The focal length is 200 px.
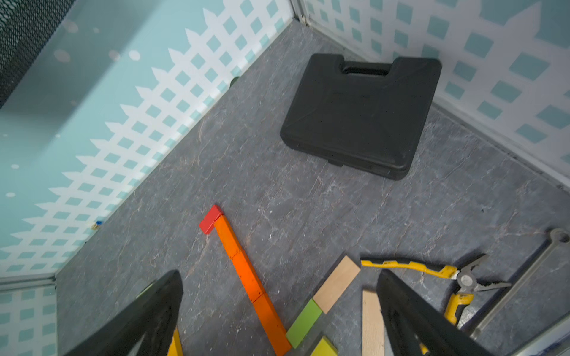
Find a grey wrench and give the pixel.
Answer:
[521,279]

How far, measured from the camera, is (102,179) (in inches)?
24.22

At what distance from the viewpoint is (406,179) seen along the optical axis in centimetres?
34.5

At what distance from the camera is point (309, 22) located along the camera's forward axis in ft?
1.86

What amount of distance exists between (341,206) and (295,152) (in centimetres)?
14.9

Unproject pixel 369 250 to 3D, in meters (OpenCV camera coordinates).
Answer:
(0.152, 0.124, 0.339)

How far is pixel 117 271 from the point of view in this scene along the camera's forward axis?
0.58 metres

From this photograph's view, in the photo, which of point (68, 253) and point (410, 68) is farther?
point (68, 253)

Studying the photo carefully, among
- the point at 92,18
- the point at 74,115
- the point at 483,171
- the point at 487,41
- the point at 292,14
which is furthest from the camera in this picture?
the point at 292,14

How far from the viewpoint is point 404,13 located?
13.00 inches

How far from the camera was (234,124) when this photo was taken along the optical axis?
55.1cm

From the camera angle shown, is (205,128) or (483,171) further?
(205,128)

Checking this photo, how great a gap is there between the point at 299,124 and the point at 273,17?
388mm

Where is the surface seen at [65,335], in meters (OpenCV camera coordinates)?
(-0.636, 0.452, 0.591)

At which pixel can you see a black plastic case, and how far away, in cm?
[360, 114], 34.5 cm

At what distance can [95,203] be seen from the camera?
2.138 ft

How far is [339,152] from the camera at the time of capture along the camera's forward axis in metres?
0.34

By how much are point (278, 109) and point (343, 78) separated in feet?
0.58

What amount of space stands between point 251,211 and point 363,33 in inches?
17.88
